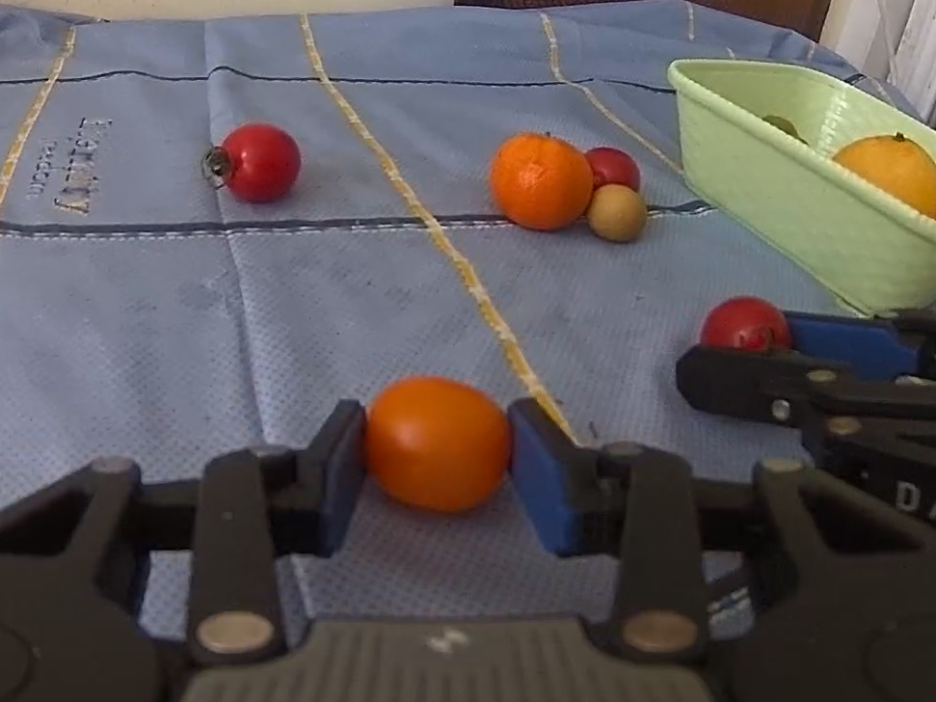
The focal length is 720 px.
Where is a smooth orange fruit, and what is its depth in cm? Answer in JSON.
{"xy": [439, 443], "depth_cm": 13.4}
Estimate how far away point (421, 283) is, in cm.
22.9
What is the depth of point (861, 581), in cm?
6.1
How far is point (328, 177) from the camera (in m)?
0.279
